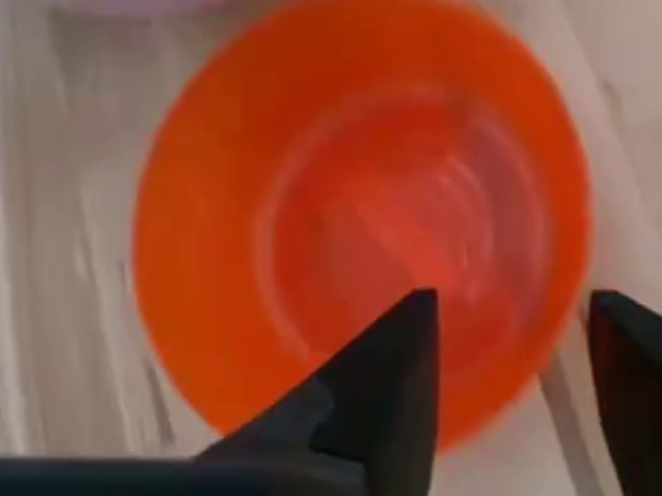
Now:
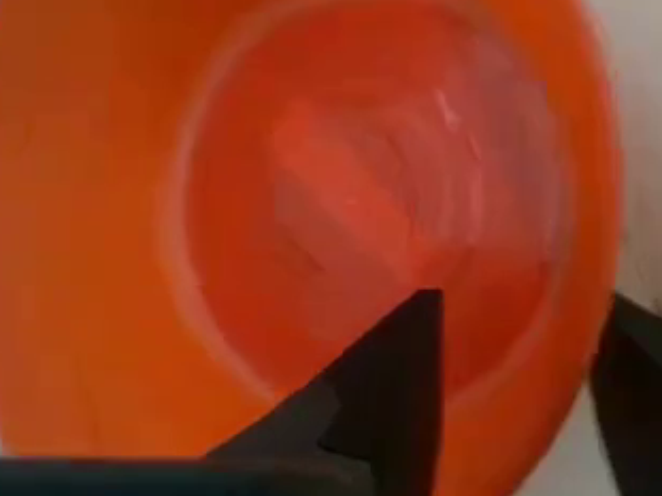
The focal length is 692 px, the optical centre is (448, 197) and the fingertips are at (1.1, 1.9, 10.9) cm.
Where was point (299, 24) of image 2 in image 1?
[354, 123]
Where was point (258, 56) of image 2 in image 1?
[324, 143]
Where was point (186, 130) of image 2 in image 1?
[275, 192]
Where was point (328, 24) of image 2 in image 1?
[381, 122]
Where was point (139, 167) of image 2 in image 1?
[243, 215]
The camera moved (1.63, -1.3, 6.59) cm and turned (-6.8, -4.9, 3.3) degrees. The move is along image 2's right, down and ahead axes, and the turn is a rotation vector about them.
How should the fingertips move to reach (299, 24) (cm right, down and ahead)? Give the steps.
In image 1: (354, 123)
Lens distortion: small
Without the rotation = (354, 123) rotated by (6.8, 4.9, -3.3) degrees = (406, 43)
Disparity in x = 406 − 299 = 107 px
Pixels from centre = 406 − 448 = -42 px
Depth = (focal length × move right − pixels from centre × move ahead) ÷ disparity = (692 × 1.63 − (-42) × 6.59) ÷ 107 = (1127.96 − (-276.78)) ÷ 107 = 1404.74 ÷ 107 = 13.1 cm
Right of the camera = (x − centre x) × depth ÷ focal length = (299 − 448) × 13.1 ÷ 692 = -2.8 cm
Down from the camera = (y − centre y) × depth ÷ focal length = (24 − 197) × 13.1 ÷ 692 = -3.3 cm
From the fingertips = (right, down, depth) − fingertips = (-2.8, -3.3, 13.1) − (1.1, 1.9, 10.9) = (-3.9, -5.2, 2.2) cm
Between the fingers? no
